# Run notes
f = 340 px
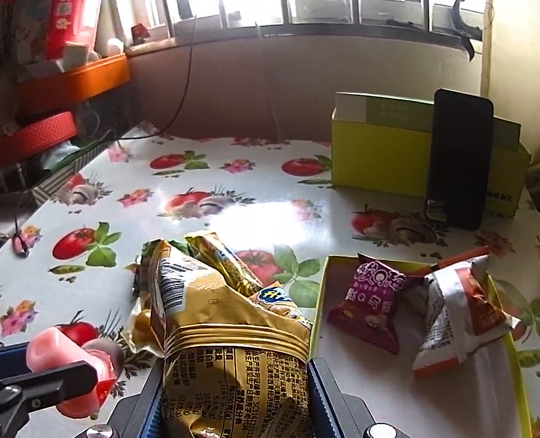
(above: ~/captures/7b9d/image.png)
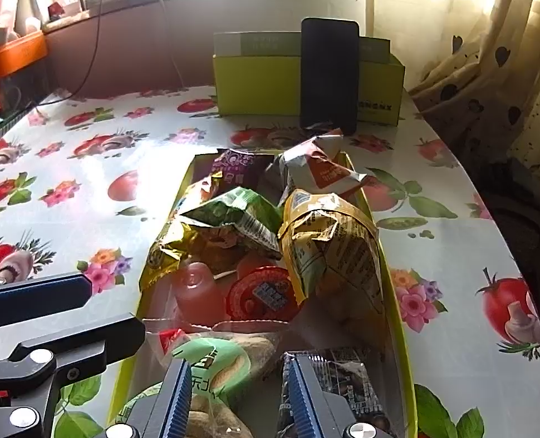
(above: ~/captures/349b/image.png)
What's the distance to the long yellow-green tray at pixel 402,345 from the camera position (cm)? 16.8 centimeters
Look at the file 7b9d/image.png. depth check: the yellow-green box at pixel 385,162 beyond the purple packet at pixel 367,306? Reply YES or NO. YES
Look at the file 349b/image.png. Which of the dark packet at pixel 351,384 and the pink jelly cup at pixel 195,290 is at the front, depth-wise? the dark packet
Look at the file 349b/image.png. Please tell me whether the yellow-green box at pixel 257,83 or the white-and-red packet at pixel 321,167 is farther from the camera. the yellow-green box
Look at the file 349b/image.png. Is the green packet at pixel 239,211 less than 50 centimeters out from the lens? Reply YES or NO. YES
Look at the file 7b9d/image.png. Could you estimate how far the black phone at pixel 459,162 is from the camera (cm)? 35.9 centimeters
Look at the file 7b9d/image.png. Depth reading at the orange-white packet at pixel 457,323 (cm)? 19.8 centimeters
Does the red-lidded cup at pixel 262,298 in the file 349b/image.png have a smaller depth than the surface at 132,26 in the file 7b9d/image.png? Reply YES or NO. YES
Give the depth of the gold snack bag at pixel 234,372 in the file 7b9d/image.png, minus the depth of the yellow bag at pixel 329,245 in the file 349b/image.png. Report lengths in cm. -8.6 centimeters
